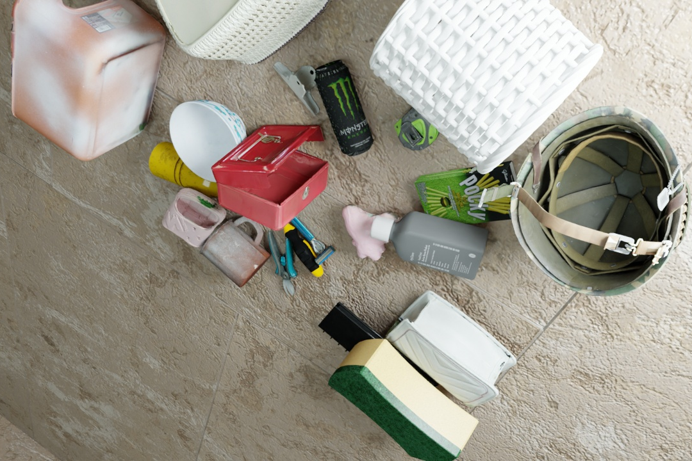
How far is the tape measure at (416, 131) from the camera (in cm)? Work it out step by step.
Edges: (400, 118), (429, 145)
Physical size ~ 5.7 cm
Size in pixels = sqrt((429 - 400)**2 + (145 - 118)**2) = 40 px
Focal length ~ 590 px
Distance = focal length * physical size / size in pixels = 590 * 5.7 / 40 = 84.1 cm
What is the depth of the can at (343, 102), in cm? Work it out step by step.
Edges: (327, 63), (361, 153)
Physical size ~ 14.4 cm
Size in pixels = sqrt((361 - 327)**2 + (153 - 63)**2) = 96 px
Distance = focal length * physical size / size in pixels = 590 * 14.4 / 96 = 88.5 cm
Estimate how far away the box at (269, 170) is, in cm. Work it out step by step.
Edges: (212, 170), (328, 170)
Physical size ~ 18.7 cm
Size in pixels = 328 - 212 = 116 px
Distance = focal length * physical size / size in pixels = 590 * 18.7 / 116 = 95.1 cm
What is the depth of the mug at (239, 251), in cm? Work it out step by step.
Edges: (260, 224), (219, 269)
Physical size ~ 11.7 cm
Size in pixels = sqrt((260 - 219)**2 + (269 - 224)**2) = 61 px
Distance = focal length * physical size / size in pixels = 590 * 11.7 / 61 = 113.2 cm
